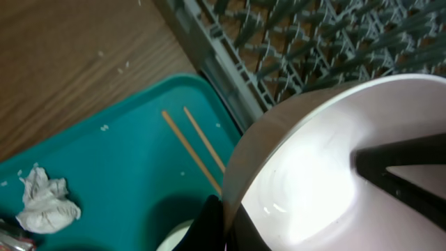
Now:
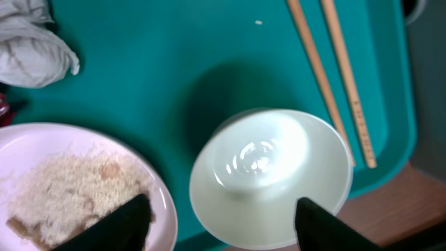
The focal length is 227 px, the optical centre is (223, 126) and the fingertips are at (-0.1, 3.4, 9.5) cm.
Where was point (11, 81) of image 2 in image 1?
[41, 231]
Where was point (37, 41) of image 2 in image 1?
[60, 208]
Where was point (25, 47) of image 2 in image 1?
[53, 211]
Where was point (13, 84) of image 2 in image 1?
[41, 233]
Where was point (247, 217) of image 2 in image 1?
out of view
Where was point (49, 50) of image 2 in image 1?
[66, 210]
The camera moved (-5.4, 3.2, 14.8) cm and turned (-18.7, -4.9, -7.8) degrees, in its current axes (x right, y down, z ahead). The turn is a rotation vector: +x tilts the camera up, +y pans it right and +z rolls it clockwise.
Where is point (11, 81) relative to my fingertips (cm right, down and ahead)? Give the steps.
In image 1: (41, 231)
Lens distortion: small
Corrected for the turn = (41, 231) rotated by (18.7, 4.9, 7.8) degrees = (76, 127)
Disparity in x = 76 - 11 = 65 px
Pixels from centre = 76 - 223 = -147 px
Depth = (focal length * move right - pixels from centre * move ahead) / disparity = (227 * (-5.4) - (-147) * 14.8) / 65 = (-1225.8 - (-2175.6)) / 65 = 949.8 / 65 = 14.6 cm
Right of the camera ≈ -13.8 cm
Down from the camera ≈ -2.9 cm
From the fingertips = (right, down, depth) - fingertips = (-13.8, -2.9, 14.6) - (-0.1, 3.4, 9.5) = (-13.7, -6.3, 5.1) cm
Between the fingers? no
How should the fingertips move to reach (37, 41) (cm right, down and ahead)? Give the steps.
In image 1: (60, 208)
Lens distortion: small
Corrected for the turn = (60, 208) rotated by (18.7, 4.9, 7.8) degrees = (90, 110)
Disparity in y = 110 - 41 = 69 px
Pixels from centre = 110 - 126 = -16 px
Depth = (focal length * move down - pixels from centre * move ahead) / disparity = (227 * 3.2 - (-16) * 14.8) / 69 = (726.4 - (-236.8)) / 69 = 963.2 / 69 = 14.0 cm
Right of the camera = (x - centre x) * depth / focal length = (37 - 223) * 14.0 / 227 = -11.5 cm
Down from the camera = (y - centre y) * depth / focal length = (41 - 126) * 14.0 / 227 = -5.2 cm
From the fingertips = (right, down, depth) - fingertips = (-11.5, -5.2, 14.0) - (-0.1, 3.4, 9.5) = (-11.4, -8.6, 4.5) cm
Between the fingers? no
